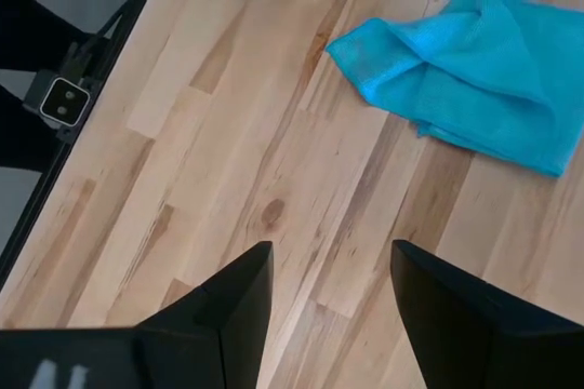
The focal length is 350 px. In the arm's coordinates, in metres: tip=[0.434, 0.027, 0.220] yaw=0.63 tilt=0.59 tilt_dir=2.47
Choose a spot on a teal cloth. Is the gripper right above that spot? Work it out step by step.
Teal cloth: at (487, 70)
Spot straight below the gripper: (356, 263)
Offset right in the picture: about 0.120 m
Offset up in the picture: about 0.168 m
Picture right, in the arm's axes = (cos(yaw), sin(yaw)) = (cos(0.63), sin(0.63)) = (0.808, 0.589)
Picture up, in the arm's axes = (-sin(yaw), cos(yaw)) = (-0.589, 0.808)
Move = offset right * picture right + offset up * picture up = 0.120 * (0.808, 0.589) + 0.168 * (-0.589, 0.808) = (-0.002, 0.206) m
Target = tip + move = (0.434, 0.027) + (-0.002, 0.206) = (0.432, 0.233) m
Distance to move = sqrt((-0.002)^2 + 0.206^2) = 0.206 m
Lined up (within 0.02 m)? 0.206 >= 0.02, so no
